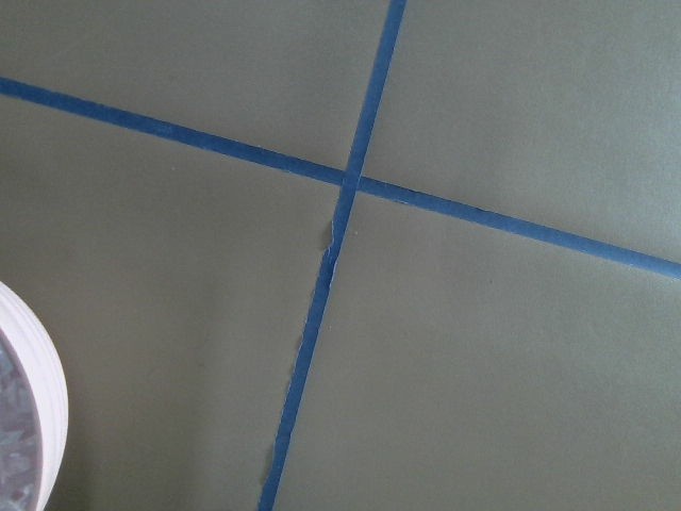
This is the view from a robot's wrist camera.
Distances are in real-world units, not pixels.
The distance of the spot at 109,259 from the spot at 317,97 is about 166 millimeters.
The distance of the spot at 288,265 from the spot at 397,39 is about 161 millimeters.
The distance of the spot at 356,247 from the spot at 405,213 is about 39 millimeters.
The spot at 397,39 is at a depth of 316 millimeters.
As far as I can tell, the spot at 288,265 is 317 millimeters from the camera.
